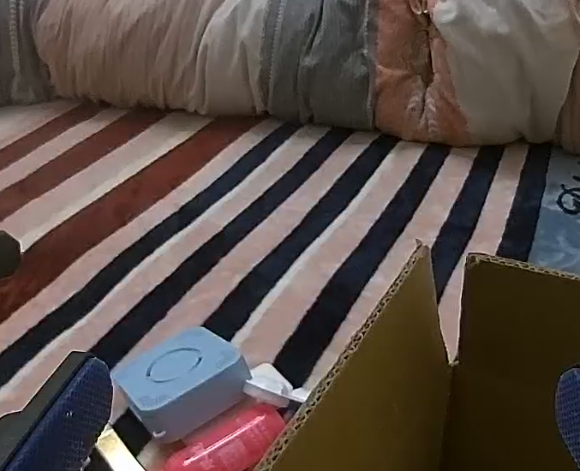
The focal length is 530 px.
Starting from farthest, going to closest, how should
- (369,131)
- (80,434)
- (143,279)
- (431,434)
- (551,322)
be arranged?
1. (369,131)
2. (143,279)
3. (431,434)
4. (551,322)
5. (80,434)

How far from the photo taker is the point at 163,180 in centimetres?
63.7

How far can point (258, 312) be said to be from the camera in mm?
438

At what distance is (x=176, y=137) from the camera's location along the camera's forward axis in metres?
0.729

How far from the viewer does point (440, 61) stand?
58.0cm

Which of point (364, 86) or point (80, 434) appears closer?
point (80, 434)

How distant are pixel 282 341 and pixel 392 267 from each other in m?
0.130

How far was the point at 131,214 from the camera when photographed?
1.890 feet

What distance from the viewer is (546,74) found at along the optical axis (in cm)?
51.6

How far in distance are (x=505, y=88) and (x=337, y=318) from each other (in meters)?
0.337

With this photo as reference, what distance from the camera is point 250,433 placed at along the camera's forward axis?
1.019ft

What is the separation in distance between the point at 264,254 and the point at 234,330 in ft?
0.337

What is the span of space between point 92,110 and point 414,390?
77.8 centimetres

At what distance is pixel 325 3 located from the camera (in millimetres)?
620

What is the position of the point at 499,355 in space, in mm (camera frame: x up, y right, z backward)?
(-55, 92, -218)

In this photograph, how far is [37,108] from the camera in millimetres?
879

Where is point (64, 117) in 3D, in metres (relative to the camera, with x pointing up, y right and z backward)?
(0.195, -0.386, -0.826)

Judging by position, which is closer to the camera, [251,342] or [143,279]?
[251,342]

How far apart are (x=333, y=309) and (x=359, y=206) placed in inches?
6.35

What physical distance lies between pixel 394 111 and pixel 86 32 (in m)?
0.479

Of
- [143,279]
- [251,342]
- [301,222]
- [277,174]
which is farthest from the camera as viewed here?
[277,174]

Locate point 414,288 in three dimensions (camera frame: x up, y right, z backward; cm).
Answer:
(-2.1, 4.9, -20.3)

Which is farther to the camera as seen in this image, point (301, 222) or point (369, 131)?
point (369, 131)
